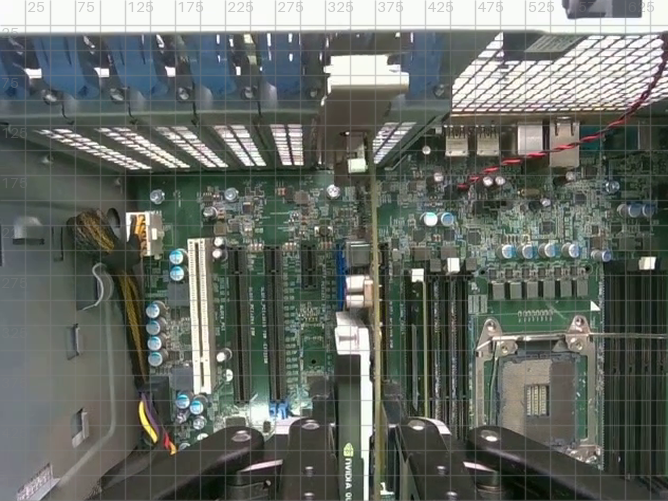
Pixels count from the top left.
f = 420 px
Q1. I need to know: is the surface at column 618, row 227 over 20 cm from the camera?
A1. yes

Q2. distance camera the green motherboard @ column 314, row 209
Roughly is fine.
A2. The depth is 24 cm.

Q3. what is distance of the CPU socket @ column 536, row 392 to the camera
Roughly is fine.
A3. The CPU socket @ column 536, row 392 sits about 25 cm away.

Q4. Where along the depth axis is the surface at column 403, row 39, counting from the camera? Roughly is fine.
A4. Approximately 12 cm.

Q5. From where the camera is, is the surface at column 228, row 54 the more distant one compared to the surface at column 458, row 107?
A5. no

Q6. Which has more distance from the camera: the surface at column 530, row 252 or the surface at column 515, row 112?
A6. The surface at column 530, row 252, it's more distant.

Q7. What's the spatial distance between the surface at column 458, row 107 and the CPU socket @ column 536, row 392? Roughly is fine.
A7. That's roughly 18 cm.

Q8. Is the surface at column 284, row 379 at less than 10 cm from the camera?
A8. no

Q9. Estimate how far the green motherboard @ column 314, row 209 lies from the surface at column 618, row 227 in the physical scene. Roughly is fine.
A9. Approximately 19 cm.

